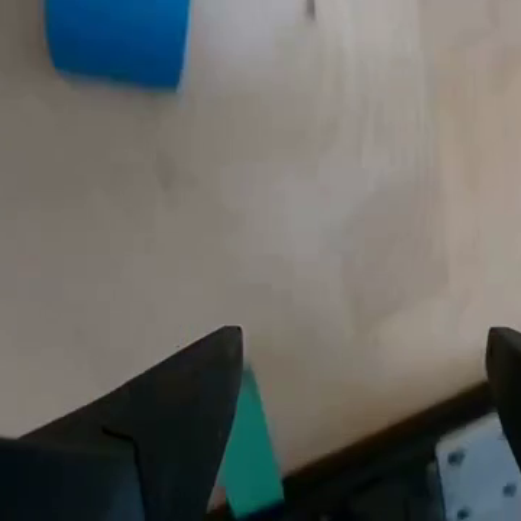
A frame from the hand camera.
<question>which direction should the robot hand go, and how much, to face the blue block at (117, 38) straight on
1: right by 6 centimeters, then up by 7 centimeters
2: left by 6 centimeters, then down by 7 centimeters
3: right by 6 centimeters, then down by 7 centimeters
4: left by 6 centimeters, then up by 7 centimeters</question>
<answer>4</answer>
